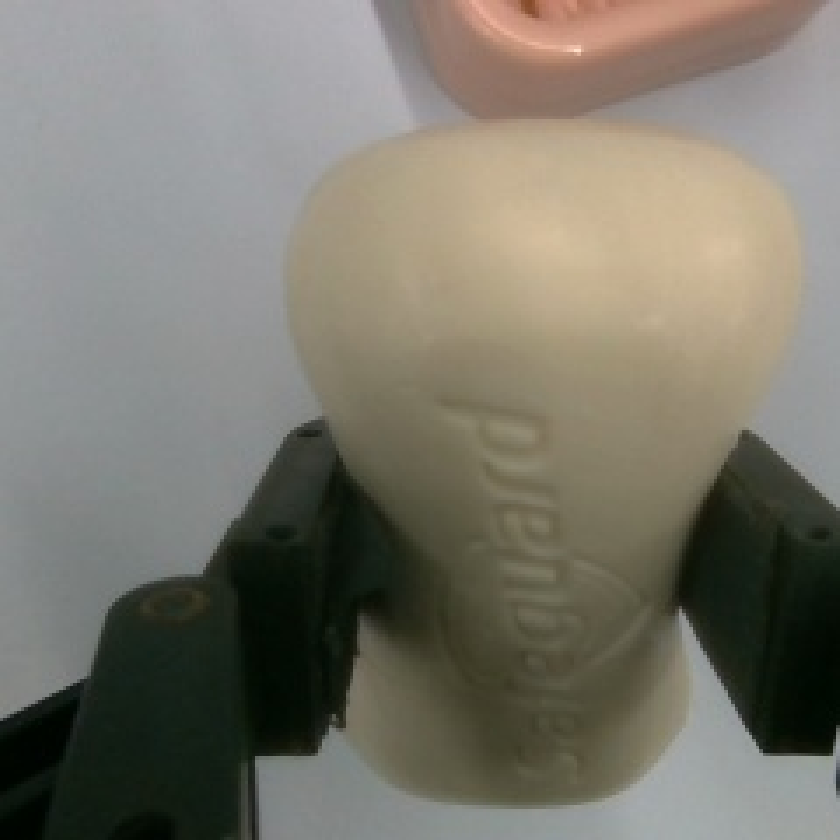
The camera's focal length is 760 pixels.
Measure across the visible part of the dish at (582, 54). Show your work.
True size: about 7.0 cm
Opposite edges: (425, 59), (757, 59)
Apparent size = 757 - 425 = 332 px
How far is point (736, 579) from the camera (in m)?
0.08
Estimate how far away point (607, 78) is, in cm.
14.2
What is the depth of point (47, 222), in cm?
15.5
